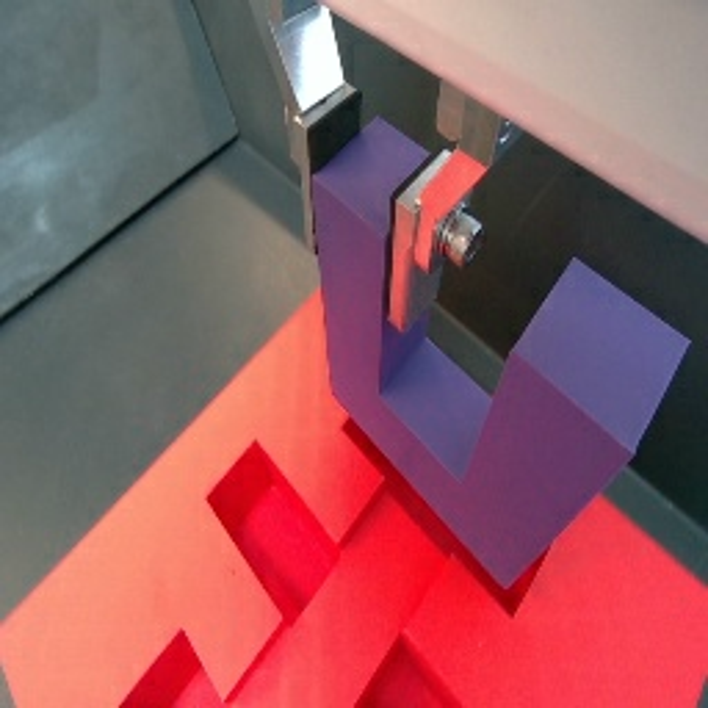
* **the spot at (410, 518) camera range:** 8.5 inches
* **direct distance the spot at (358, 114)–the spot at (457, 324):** 8.0 inches
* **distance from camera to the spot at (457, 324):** 12.6 inches
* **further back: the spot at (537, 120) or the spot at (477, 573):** the spot at (477, 573)
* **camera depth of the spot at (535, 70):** 2.6 inches
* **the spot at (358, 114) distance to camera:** 5.4 inches
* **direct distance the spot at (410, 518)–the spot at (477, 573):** 1.5 inches
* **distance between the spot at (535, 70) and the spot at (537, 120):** 0.2 inches
